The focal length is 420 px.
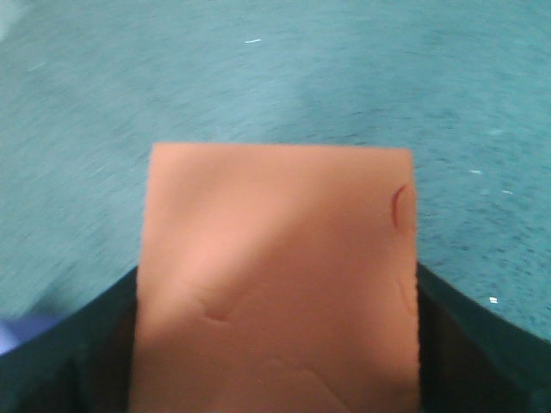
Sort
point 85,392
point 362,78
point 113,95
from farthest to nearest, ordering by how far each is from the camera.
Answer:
point 113,95, point 362,78, point 85,392

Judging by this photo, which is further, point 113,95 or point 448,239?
point 113,95

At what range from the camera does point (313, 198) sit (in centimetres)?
8.9

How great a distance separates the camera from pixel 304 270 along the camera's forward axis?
0.086m

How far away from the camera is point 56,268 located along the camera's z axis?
30.1cm

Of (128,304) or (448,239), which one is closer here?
(128,304)

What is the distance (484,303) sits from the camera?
0.239 metres

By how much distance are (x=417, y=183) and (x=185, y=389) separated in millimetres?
212

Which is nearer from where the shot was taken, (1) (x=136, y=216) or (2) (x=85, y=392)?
(2) (x=85, y=392)

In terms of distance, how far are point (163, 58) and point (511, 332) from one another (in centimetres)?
30.9

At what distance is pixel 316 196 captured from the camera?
3.51 inches

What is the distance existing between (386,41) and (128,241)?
8.84 inches

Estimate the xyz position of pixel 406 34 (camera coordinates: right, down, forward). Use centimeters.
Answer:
(8.8, -10.4, 28.8)

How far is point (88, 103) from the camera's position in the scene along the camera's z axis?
0.332 meters

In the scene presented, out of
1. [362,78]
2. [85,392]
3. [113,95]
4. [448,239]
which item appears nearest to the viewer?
[85,392]

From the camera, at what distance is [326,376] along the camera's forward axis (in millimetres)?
83

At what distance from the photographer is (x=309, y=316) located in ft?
0.278

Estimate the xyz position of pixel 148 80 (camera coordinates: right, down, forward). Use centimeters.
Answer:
(-9.8, -8.2, 32.6)

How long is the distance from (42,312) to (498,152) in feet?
1.035

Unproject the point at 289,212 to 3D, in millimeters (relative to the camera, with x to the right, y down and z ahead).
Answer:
(3, 5, 89)

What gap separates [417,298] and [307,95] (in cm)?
22.1

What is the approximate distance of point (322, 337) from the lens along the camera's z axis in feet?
0.276

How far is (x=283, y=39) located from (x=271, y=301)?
259 mm
